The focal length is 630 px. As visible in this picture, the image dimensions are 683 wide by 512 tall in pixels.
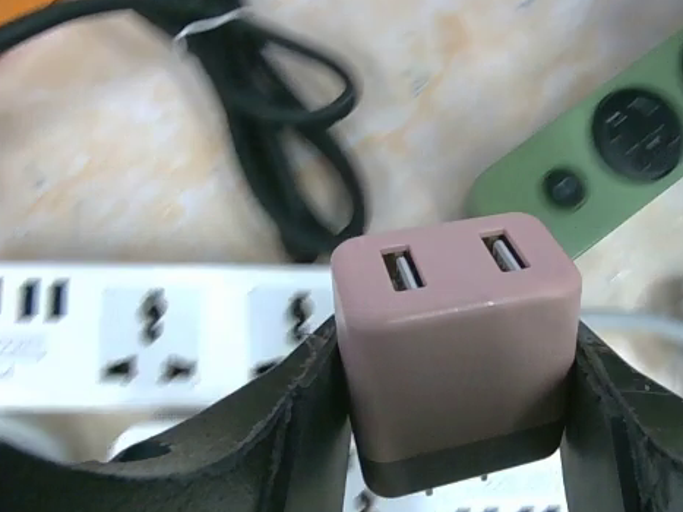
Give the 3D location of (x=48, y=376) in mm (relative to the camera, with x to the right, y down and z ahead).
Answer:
(-95, 40, 230)

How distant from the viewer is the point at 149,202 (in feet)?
0.869

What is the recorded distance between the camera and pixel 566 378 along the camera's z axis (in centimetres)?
10.7

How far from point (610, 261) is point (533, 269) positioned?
0.162 metres

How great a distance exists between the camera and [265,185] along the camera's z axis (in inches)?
8.80

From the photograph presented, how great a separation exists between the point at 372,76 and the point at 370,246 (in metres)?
0.167

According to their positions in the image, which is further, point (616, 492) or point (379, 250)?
point (379, 250)

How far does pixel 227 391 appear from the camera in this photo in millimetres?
221

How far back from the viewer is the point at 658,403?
0.086 m

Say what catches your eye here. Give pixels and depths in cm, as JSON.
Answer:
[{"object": "mauve-pink plug", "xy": [455, 331], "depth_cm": 9.7}]

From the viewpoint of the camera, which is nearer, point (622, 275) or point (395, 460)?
point (395, 460)

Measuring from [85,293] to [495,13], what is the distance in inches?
7.46

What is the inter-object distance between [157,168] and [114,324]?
0.068 metres

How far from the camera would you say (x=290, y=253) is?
24.0cm

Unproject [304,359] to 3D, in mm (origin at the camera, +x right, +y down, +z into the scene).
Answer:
(-6, 18, 116)

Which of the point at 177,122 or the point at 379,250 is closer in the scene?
the point at 379,250

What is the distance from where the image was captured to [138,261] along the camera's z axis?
0.863ft

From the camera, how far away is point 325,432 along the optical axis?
0.360ft
